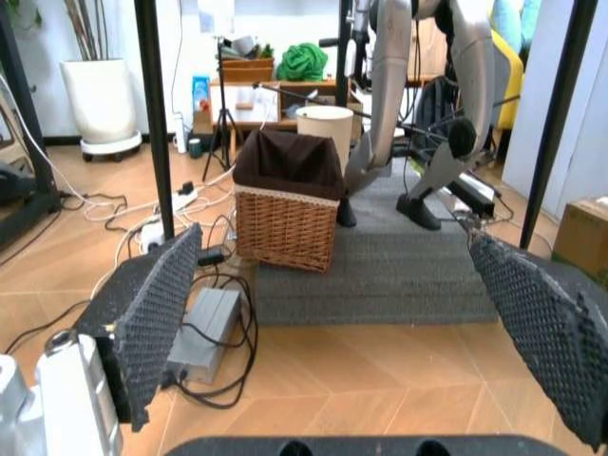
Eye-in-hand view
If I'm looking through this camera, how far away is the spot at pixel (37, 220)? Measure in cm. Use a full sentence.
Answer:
The range from the camera to the spot at pixel (37, 220) is 147.2 cm.
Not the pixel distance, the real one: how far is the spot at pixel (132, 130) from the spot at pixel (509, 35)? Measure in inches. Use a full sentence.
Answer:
The segment joining the spot at pixel (132, 130) and the spot at pixel (509, 35) has a length of 105.9 in.
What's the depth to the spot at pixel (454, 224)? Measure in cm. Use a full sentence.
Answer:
The spot at pixel (454, 224) appears at a camera distance of 118.5 cm.
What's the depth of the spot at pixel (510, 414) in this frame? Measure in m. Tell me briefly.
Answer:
The depth of the spot at pixel (510, 414) is 0.729 m.
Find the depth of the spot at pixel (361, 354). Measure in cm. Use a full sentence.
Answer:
Looking through the camera, the spot at pixel (361, 354) is about 86.5 cm away.
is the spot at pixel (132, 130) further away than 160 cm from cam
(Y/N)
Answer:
Y
